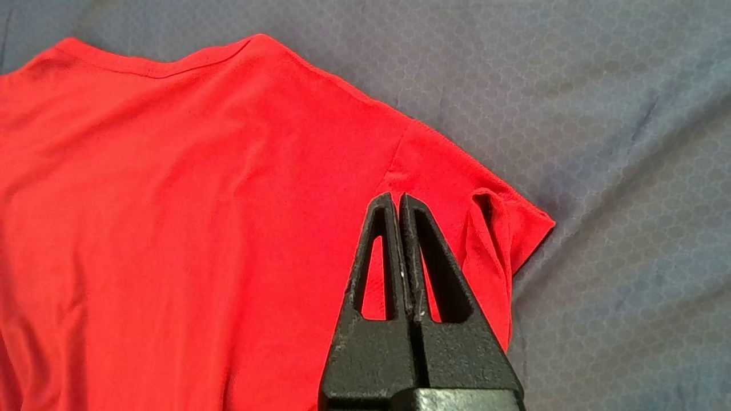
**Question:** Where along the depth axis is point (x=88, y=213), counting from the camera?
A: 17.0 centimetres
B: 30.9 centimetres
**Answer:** B

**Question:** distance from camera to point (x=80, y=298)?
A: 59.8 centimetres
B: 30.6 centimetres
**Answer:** B

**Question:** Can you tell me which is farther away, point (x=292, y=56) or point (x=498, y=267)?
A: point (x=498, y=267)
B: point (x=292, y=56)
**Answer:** B

